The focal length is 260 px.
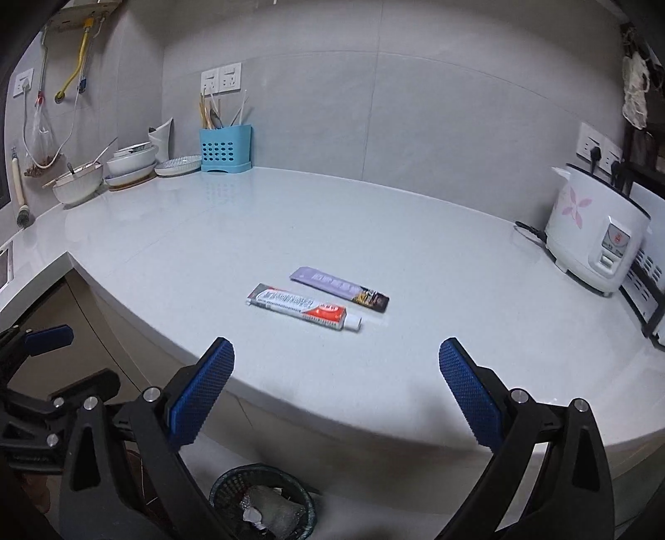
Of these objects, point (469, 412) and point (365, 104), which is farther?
point (365, 104)

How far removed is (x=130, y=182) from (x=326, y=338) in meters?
0.760

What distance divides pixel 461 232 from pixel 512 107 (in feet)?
1.103

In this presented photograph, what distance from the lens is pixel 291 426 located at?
236mm

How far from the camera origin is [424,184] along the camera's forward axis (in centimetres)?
55.8

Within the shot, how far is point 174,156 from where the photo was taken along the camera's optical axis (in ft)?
2.445

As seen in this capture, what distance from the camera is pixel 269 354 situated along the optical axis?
7.40 inches

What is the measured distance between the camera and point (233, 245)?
0.315 m

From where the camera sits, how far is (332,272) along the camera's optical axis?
284 millimetres

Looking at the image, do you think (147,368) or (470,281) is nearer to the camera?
(470,281)

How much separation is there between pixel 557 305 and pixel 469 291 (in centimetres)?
16.3

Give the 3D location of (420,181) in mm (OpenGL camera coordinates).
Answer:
(192, 210, -557)

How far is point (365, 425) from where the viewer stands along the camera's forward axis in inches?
5.79

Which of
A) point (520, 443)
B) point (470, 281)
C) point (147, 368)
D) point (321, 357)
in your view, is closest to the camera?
point (520, 443)

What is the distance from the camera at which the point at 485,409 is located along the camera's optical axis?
0.221ft

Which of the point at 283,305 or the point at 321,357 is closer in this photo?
the point at 321,357

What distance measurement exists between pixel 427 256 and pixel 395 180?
1.019ft

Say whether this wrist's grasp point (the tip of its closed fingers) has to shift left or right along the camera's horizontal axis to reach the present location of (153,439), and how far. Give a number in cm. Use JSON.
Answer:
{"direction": "left", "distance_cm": 5.1}

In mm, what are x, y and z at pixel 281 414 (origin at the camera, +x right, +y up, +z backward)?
(-45, -111, -173)

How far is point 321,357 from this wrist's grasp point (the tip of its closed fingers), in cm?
7.1

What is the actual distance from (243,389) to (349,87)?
0.612m

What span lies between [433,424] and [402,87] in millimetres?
603

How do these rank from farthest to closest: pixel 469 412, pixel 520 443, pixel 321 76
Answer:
pixel 321 76 > pixel 469 412 > pixel 520 443

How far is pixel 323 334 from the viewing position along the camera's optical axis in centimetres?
21.1

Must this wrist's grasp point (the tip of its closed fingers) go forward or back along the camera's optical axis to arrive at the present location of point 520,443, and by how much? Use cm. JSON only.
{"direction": "back", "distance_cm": 8.6}

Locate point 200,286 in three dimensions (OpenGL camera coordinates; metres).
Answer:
(-0.147, -0.016, -0.243)

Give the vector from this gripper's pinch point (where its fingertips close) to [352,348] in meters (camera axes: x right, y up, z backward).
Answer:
(0.010, -0.026, -0.072)
